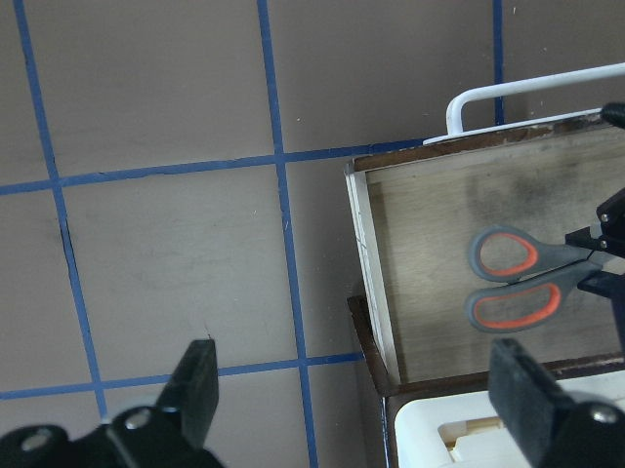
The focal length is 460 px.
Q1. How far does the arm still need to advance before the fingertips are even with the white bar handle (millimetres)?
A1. 214 millimetres ahead.

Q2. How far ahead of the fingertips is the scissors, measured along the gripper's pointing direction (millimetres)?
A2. The scissors: 173 millimetres.

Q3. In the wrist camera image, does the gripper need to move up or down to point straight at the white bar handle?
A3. Move the hand up.

